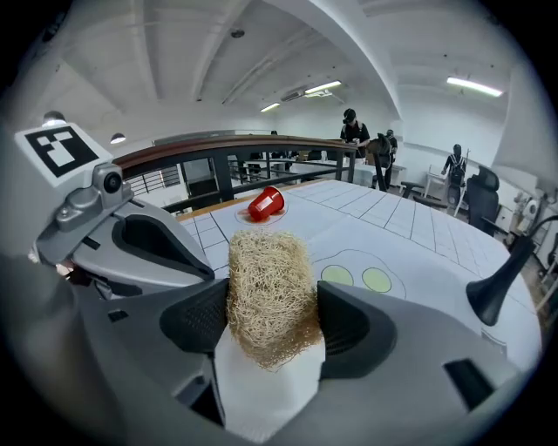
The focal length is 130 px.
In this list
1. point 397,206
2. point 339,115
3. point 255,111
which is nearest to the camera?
point 397,206

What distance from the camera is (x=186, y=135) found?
4.674 m

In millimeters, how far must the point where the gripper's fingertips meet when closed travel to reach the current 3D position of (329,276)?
113

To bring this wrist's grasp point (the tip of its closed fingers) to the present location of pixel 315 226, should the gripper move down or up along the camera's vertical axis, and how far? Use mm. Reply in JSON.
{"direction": "up", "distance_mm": 36}

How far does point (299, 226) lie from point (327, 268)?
0.430ft

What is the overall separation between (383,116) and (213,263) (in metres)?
5.149

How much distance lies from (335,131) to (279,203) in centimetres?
527.8

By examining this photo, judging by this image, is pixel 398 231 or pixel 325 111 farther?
pixel 325 111

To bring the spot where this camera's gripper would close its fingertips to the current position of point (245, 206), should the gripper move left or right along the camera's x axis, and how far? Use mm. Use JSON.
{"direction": "left", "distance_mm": 94}

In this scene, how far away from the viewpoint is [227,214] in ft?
1.225

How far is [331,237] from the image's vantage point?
0.847 feet

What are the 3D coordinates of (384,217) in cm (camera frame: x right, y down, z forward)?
(30.8, -0.7, 31.9)

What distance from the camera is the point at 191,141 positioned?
15.35 inches

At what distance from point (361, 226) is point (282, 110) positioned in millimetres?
7129

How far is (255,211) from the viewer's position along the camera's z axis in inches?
12.31

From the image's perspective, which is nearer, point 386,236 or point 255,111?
point 386,236

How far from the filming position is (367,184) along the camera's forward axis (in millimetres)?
1299

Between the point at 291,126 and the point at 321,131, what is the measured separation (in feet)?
5.350

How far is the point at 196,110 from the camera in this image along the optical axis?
4201 millimetres

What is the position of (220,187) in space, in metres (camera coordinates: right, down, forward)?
(-0.239, -0.136, 0.530)

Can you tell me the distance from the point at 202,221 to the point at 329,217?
13.51 inches

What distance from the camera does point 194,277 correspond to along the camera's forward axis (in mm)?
98

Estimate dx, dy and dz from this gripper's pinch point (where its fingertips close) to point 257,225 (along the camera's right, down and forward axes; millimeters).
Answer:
(-38, -40, 209)

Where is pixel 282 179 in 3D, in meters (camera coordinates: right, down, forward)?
(0.031, -0.231, 0.732)

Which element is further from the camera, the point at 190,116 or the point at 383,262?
the point at 190,116

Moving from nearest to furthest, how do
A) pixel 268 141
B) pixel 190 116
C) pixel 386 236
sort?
pixel 386 236, pixel 268 141, pixel 190 116

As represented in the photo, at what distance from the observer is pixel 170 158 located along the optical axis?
37.3 centimetres
